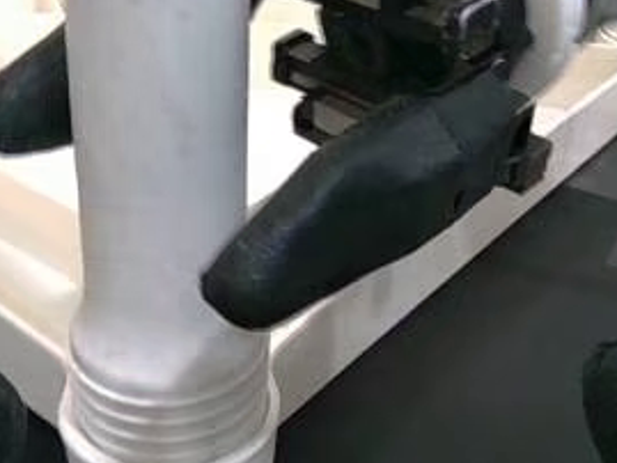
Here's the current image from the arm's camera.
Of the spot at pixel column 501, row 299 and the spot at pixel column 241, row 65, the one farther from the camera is the spot at pixel column 501, row 299.
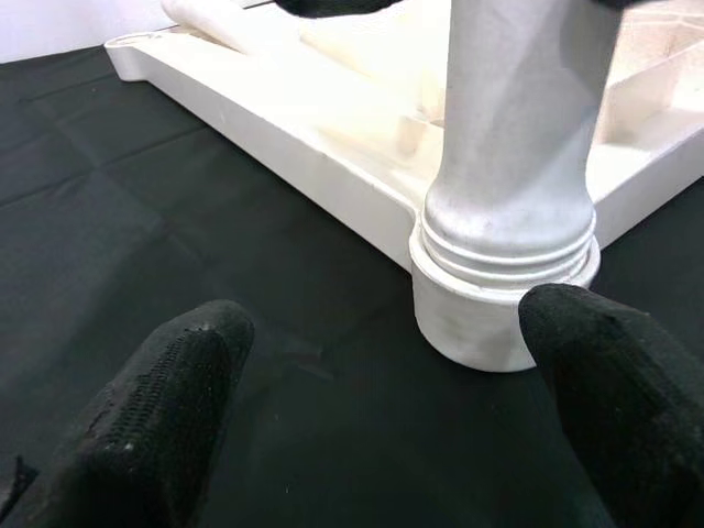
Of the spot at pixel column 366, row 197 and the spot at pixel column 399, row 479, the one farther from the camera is the spot at pixel column 366, row 197.
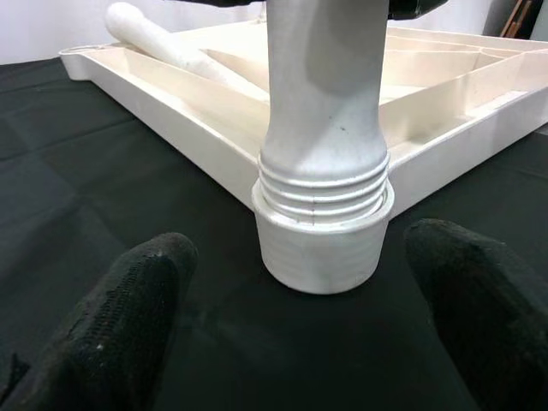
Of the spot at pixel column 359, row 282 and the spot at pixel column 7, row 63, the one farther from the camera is the spot at pixel column 7, row 63.
